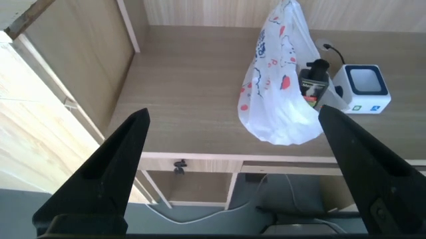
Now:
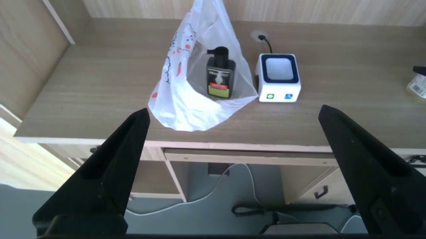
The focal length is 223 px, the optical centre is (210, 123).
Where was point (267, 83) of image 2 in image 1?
[356, 95]
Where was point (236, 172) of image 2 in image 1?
[274, 179]
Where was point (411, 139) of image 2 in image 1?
out of view
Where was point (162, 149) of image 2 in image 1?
[243, 162]
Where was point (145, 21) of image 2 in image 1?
[205, 29]
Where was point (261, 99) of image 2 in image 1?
[346, 111]
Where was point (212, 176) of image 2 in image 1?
[251, 183]
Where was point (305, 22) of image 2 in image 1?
[366, 31]
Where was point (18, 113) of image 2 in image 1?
[98, 125]
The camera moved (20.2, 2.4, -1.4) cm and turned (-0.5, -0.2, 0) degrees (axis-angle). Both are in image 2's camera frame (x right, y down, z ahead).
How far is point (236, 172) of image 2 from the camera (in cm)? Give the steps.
Match in image 1: (274, 179)
Lens distortion: small
Corrected for the turn = (274, 179) rotated by (0.5, 0.2, 0) degrees = (275, 177)
Disparity in x = 275 - 236 = 39 px
Pixels from centre = 275 - 210 = 65 px
Depth = (focal length · move right - pixels from centre · move ahead) / disparity = (223 · 20.2 - 65 · (-1.4)) / 39 = (4504.6 - (-91)) / 39 = 4595.6 / 39 = 117.8 cm
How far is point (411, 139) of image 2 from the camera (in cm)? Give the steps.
Match in image 1: out of view, so can't triangulate
Depth by eye ≈ 49.3 cm
